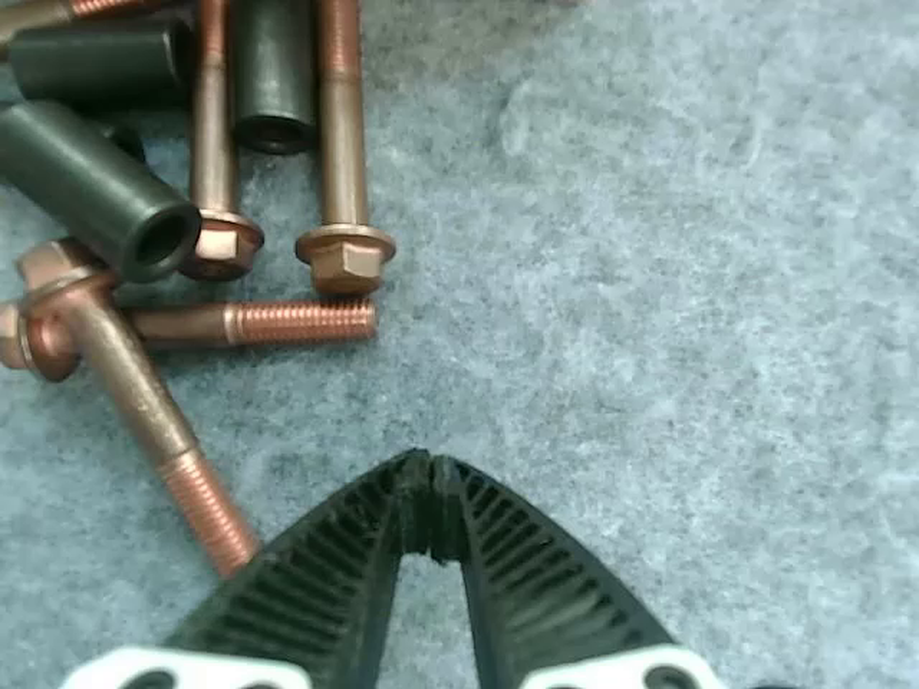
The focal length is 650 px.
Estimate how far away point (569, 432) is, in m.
0.138
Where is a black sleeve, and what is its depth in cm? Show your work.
Position in the image: (89, 183)
Opposite edges: (62, 223), (124, 150)
Size in the image = sqrt((124 - 62)^2 + (223 - 150)^2) = 96 px
Actual size: about 1.7 cm
Depth = focal length * actual size / size in the image = 650 * 1.7 / 96 = 11.5 cm
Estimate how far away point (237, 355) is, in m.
0.140
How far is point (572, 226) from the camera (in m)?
0.144
